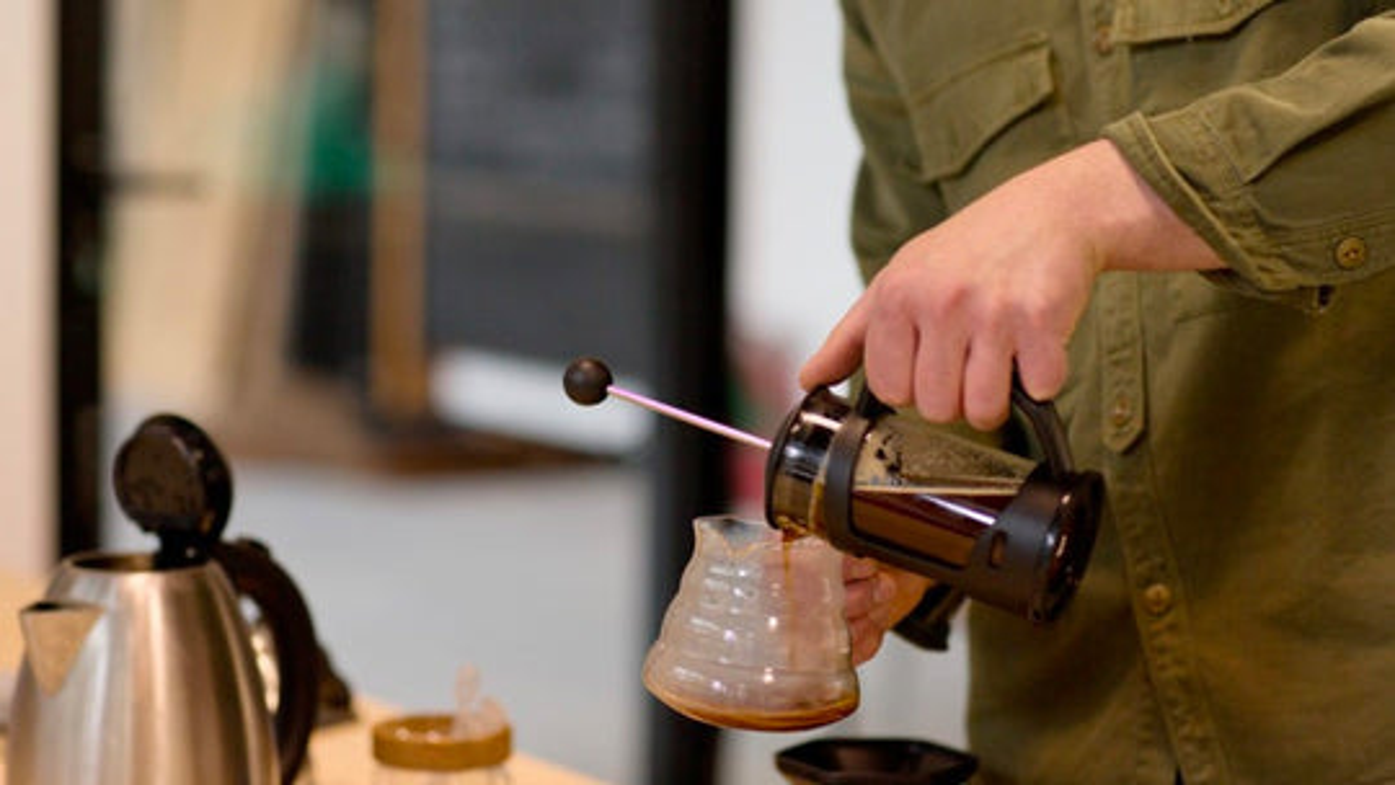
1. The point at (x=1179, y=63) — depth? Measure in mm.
1564 millimetres or so.
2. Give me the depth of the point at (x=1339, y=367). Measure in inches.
About 60.8 inches from the camera.
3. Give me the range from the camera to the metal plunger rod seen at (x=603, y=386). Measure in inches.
Somewhere near 54.5 inches.
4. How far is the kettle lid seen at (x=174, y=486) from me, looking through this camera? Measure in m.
Around 1.534 metres.
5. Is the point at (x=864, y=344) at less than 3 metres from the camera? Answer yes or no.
Yes.
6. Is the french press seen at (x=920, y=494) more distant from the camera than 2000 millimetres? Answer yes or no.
No.
